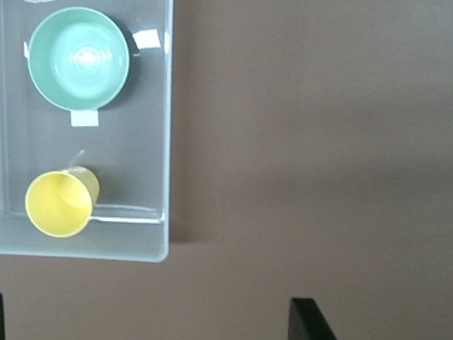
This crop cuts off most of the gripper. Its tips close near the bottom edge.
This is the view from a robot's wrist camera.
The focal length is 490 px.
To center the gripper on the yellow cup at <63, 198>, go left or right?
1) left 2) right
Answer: 1
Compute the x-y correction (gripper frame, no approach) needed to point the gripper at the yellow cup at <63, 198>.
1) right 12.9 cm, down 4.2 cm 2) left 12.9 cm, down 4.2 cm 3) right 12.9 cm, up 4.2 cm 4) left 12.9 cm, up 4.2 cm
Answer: 2
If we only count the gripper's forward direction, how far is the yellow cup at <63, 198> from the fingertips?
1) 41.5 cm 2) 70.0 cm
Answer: 1
